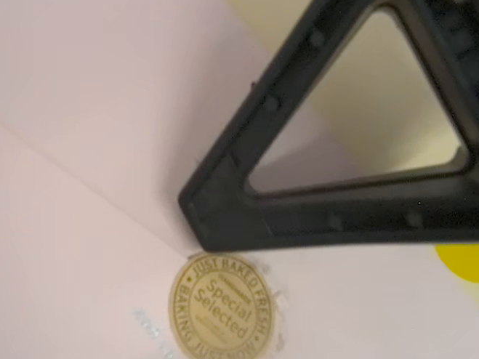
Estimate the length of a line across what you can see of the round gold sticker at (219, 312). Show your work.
Actual size ≈ 2.4 cm
Endpoints: (170, 312), (272, 312)
Apparent size = 272 − 170 = 102 px
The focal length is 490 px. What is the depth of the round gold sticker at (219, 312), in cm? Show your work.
Distance from the camera = focal length × actual size ÷ apparent size = 490 × 2.4 ÷ 102 = 11.5 cm
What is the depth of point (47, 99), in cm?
12.0
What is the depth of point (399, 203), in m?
0.09
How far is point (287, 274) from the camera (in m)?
0.12
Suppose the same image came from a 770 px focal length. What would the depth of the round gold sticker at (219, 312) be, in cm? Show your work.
Distance from the camera = focal length × actual size ÷ apparent size = 770 × 2.4 ÷ 102 = 18.1 cm
